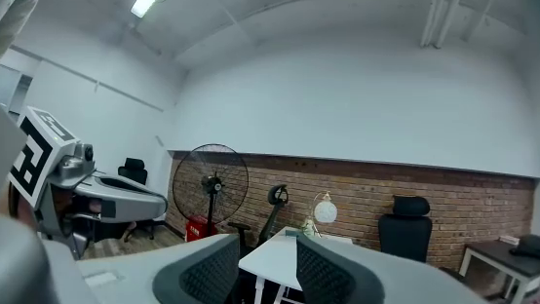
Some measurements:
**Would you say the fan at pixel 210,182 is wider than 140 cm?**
No

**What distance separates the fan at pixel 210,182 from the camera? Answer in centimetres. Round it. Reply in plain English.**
Around 135 cm.

